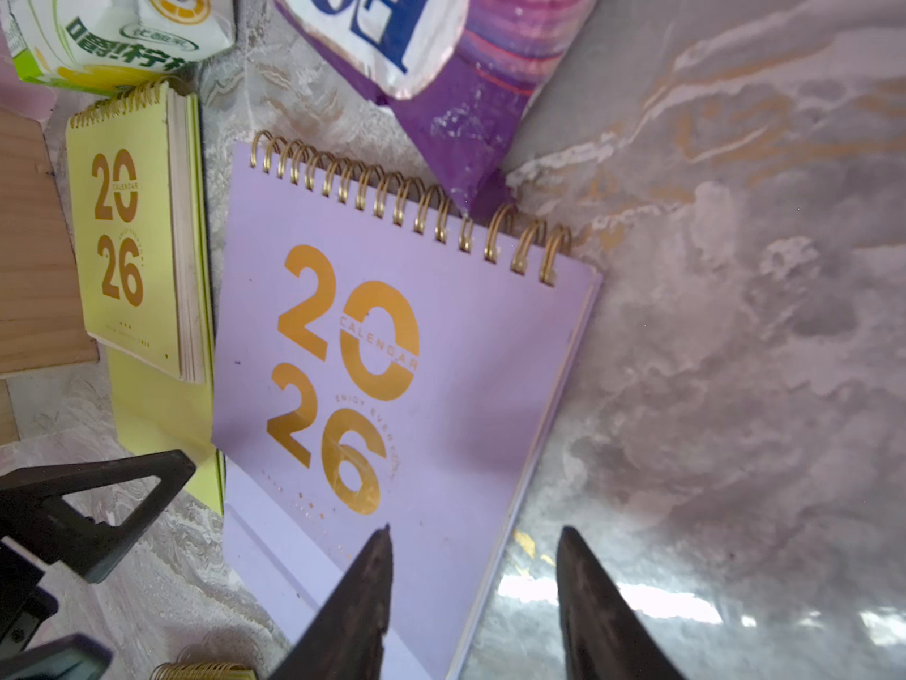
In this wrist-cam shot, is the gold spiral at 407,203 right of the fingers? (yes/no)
No
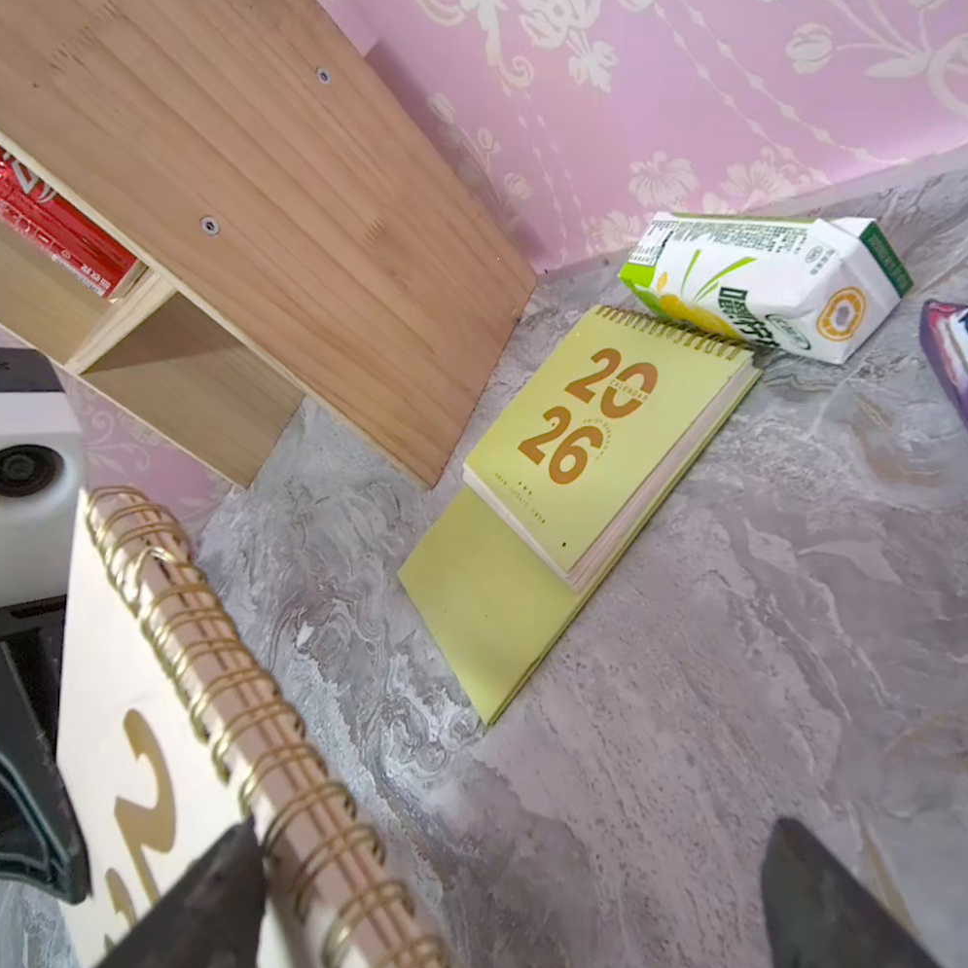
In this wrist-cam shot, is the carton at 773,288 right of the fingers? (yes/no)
Yes
